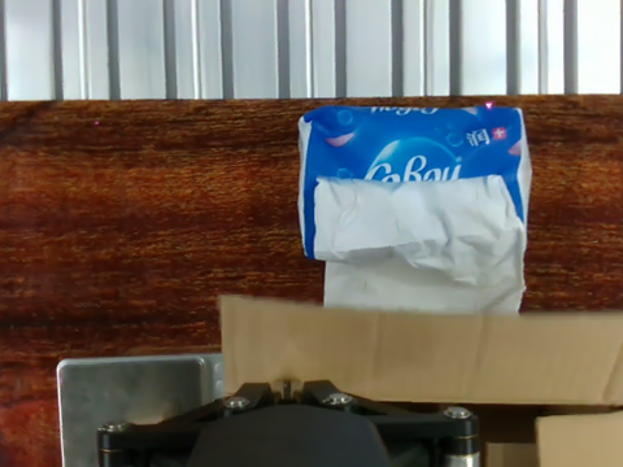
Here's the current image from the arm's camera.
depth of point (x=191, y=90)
It's 0.419 m away.
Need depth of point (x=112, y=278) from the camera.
Close to 0.421 m.
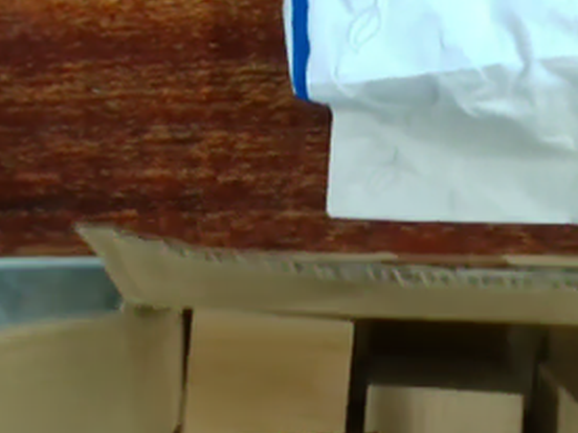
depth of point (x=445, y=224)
It's 0.420 m away.
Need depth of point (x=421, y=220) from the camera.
Close to 0.421 m.
